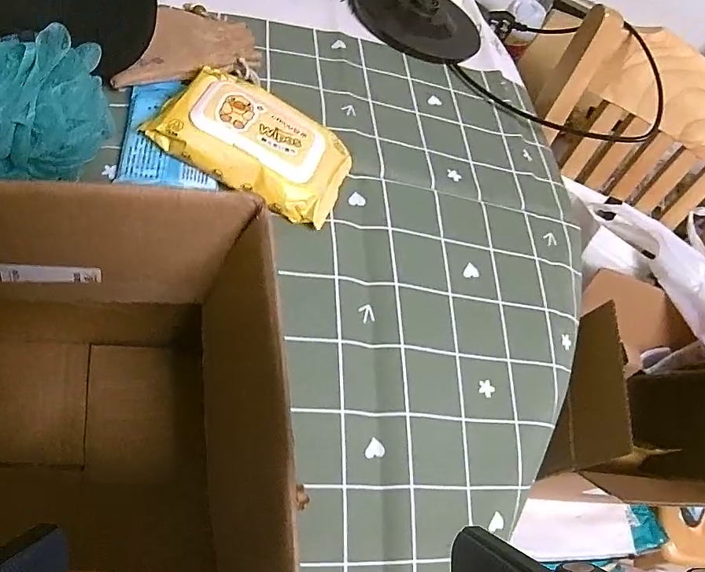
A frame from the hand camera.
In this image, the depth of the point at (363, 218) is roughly 46 centimetres.
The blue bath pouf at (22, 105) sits 30 centimetres from the camera.
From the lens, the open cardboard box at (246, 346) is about 23 centimetres away.
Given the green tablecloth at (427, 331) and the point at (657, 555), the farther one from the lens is the point at (657, 555).
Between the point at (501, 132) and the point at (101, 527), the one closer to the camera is the point at (101, 527).
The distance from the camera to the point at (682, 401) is 65 centimetres.
